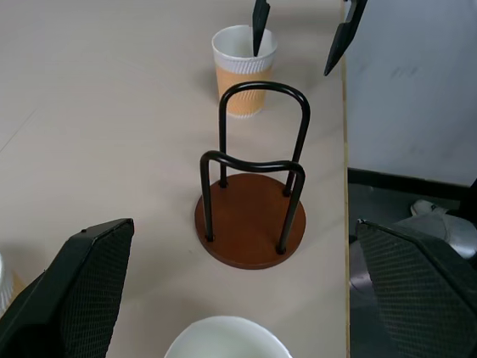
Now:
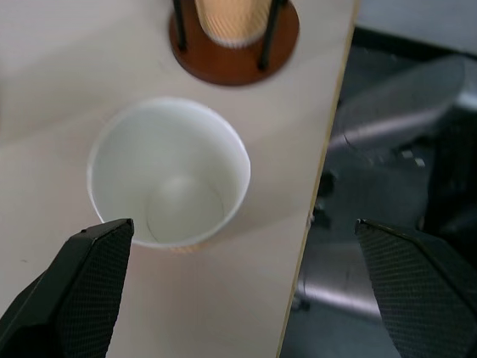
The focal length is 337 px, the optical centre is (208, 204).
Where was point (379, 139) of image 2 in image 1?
hidden
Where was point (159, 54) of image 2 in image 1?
[188, 242]
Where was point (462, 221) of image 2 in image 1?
out of view
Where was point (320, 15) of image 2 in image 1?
[320, 200]
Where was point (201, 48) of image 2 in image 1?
[225, 237]
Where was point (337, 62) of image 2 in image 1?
[343, 239]
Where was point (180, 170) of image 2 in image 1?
out of view
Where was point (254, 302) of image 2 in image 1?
out of view
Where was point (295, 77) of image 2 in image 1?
[310, 256]
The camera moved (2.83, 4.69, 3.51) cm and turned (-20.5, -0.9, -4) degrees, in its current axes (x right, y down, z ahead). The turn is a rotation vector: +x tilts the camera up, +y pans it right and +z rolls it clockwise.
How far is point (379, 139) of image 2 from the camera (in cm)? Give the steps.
Same point in image 1: hidden, so can't triangulate
Depth by eye ≈ 46.8 cm
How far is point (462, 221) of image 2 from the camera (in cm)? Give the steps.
Same point in image 1: out of view, so can't triangulate
Depth by eye ≈ 32.8 cm
